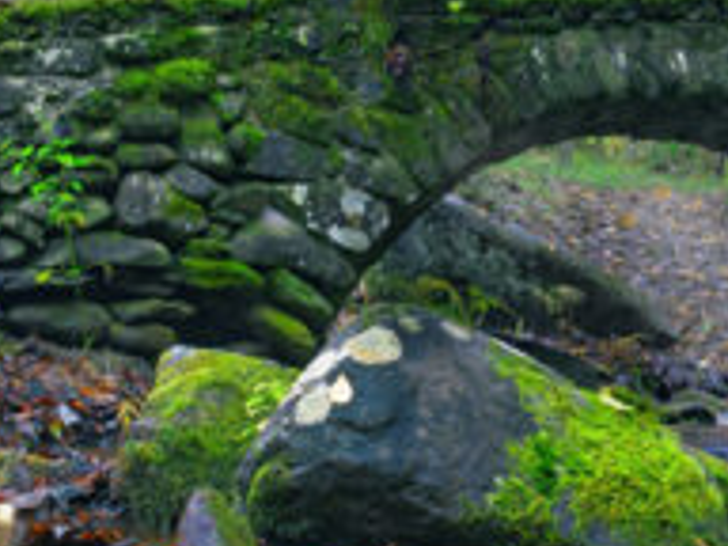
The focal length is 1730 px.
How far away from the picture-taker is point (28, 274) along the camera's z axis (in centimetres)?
1245

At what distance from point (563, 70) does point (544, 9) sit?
467mm

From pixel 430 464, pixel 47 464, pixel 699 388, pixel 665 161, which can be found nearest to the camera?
pixel 430 464

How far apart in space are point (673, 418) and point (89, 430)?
5.48m

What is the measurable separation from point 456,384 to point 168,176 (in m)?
6.05

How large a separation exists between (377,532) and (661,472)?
1311 millimetres

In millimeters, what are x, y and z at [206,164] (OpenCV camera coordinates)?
(-1126, -773, 12731)

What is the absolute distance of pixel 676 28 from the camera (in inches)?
515

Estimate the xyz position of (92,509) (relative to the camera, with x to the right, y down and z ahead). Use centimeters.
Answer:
(-113, 100, 733)

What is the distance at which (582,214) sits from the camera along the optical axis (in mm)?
22447

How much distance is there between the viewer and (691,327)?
18772 millimetres

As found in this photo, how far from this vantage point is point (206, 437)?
24.5ft

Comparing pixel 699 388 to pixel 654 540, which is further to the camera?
pixel 699 388

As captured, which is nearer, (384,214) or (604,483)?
(604,483)

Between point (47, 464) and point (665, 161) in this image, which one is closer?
point (47, 464)

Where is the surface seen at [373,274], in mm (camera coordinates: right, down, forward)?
(102, 24, 16913)

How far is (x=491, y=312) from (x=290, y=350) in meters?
4.47

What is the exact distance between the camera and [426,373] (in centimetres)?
703

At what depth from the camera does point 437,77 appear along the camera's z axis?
12969 mm

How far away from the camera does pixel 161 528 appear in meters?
7.10

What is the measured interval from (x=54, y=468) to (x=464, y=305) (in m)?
8.39

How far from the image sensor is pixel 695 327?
18877mm

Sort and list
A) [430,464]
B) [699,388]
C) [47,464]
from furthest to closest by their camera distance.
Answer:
[699,388] → [47,464] → [430,464]
